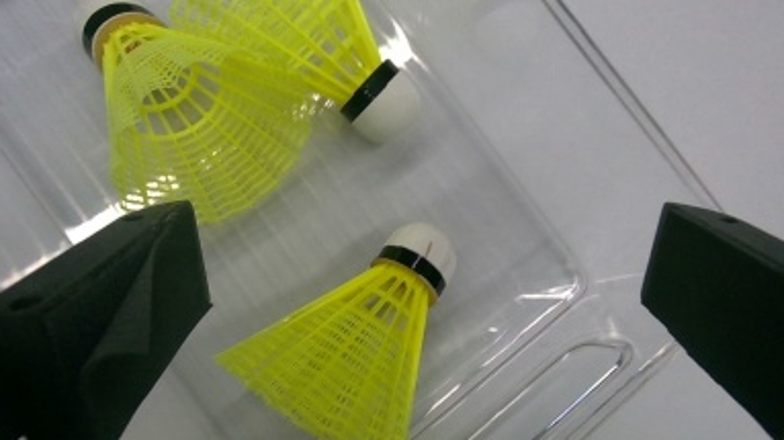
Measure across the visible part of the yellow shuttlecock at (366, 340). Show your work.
True size ~ 7.5 cm
Endpoints: (303, 429), (441, 236)
Apparent size = sqrt((441 - 303)**2 + (429 - 236)**2) = 237 px
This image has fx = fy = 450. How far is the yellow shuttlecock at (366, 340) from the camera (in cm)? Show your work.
Depth = focal length * true size / apparent size = 450 * 7.5 / 237 = 14.2 cm
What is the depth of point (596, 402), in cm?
18.3
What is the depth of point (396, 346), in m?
0.137
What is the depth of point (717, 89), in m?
0.214
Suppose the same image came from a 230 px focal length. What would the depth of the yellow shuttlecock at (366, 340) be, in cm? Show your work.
Depth = focal length * true size / apparent size = 230 * 7.5 / 237 = 7.3 cm
